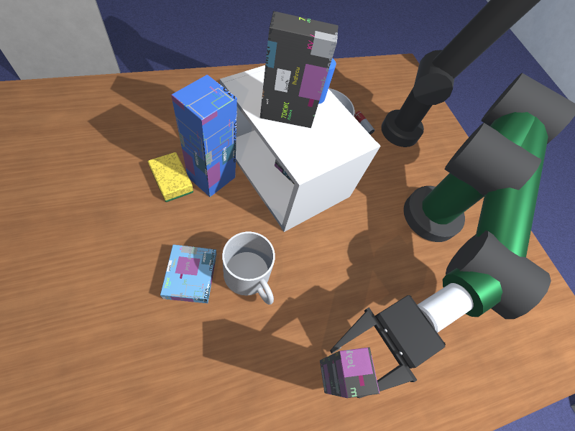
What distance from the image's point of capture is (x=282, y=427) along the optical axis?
0.504m

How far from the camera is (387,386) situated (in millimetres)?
436

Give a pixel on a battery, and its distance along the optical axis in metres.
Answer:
(364,122), 0.815 metres

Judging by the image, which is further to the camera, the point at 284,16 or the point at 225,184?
the point at 225,184

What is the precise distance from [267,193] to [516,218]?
1.419 feet

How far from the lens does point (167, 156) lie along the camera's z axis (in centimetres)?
66.6

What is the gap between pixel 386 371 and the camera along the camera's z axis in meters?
0.564

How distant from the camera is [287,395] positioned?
1.722ft

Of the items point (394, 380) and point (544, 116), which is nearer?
point (394, 380)

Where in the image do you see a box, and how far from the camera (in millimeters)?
(207,133), 514 millimeters

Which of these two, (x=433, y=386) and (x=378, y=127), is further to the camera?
(x=378, y=127)

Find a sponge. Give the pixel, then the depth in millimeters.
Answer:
(170, 177), 646 millimeters

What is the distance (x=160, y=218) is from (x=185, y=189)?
0.238ft

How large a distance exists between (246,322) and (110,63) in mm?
1923

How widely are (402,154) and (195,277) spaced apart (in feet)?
1.835

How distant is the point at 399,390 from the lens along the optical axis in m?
0.553

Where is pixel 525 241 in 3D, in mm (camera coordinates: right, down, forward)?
(360, 40, 500)

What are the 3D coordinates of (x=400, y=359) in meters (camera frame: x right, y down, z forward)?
(0.155, 0.197, 0.453)

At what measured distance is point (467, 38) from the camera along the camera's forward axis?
59.2cm

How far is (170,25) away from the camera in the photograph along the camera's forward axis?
7.345 ft
